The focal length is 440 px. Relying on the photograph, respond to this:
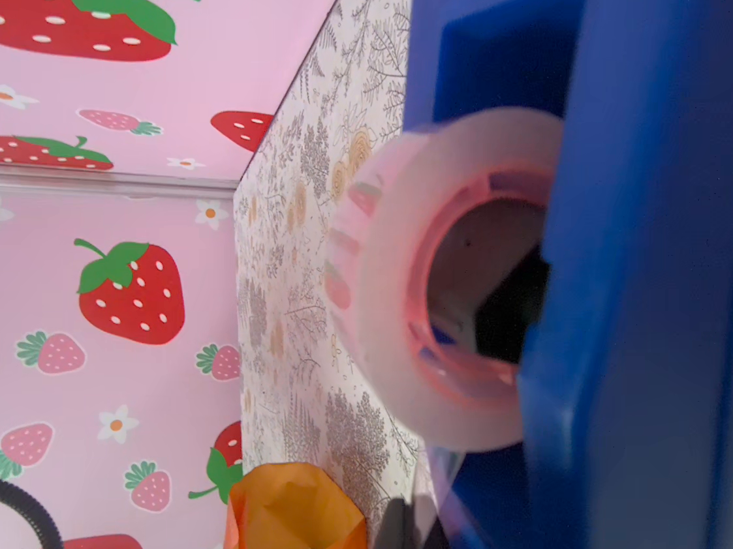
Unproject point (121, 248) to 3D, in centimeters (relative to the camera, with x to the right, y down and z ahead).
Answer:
(-45.0, -4.5, 86.9)

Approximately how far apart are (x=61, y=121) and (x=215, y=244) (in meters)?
0.334

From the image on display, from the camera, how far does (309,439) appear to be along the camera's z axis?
412 mm

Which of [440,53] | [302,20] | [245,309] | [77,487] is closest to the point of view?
[440,53]

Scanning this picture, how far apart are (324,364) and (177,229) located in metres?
0.649

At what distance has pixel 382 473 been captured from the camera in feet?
0.861

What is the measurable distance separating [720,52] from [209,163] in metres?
0.841

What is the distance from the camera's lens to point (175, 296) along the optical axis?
89.8 centimetres

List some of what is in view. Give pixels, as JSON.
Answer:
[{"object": "tape roll", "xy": [402, 301]}, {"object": "blue tape dispenser", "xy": [707, 233]}]

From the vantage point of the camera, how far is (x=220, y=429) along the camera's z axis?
912 mm

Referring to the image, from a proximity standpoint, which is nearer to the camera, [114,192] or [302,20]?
[302,20]

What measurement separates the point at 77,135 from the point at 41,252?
24.5 cm

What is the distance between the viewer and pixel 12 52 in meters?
0.481

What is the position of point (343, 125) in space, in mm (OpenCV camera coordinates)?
(-15, -97, 313)

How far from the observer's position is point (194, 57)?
48.2 cm

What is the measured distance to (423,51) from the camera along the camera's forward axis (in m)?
0.078

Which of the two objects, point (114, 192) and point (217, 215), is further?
point (217, 215)

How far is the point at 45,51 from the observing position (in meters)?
0.480
